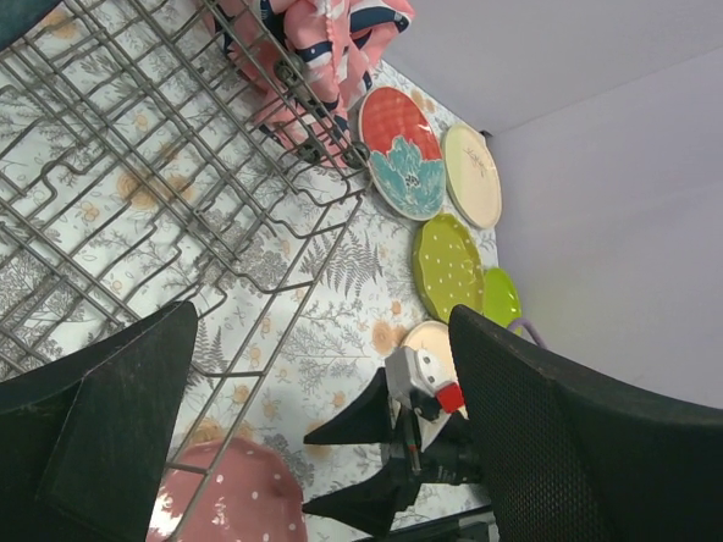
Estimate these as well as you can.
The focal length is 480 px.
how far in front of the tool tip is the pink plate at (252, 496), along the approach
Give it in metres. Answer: 0.028 m
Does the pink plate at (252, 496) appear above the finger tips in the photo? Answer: no
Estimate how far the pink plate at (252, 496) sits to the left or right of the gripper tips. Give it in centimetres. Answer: 6.5 cm to the left
